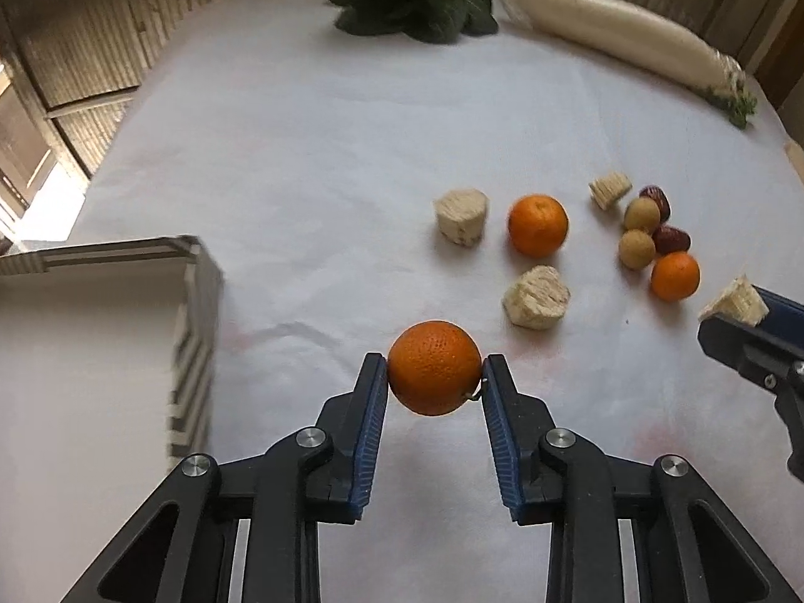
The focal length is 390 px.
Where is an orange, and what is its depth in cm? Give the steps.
Pixel: (435, 364)
Opposite edges: (398, 399), (468, 335)
Apparent span = √((468 − 398)² + (399 − 335)²) = 95 px
Physical span ≈ 2.9 cm
Depth = focal length × physical span / apparent span = 390 × 2.9 / 95 = 11.9 cm
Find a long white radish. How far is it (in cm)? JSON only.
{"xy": [626, 31], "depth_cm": 30.8}
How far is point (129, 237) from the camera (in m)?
0.184
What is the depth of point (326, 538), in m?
0.131
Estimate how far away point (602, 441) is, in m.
0.163
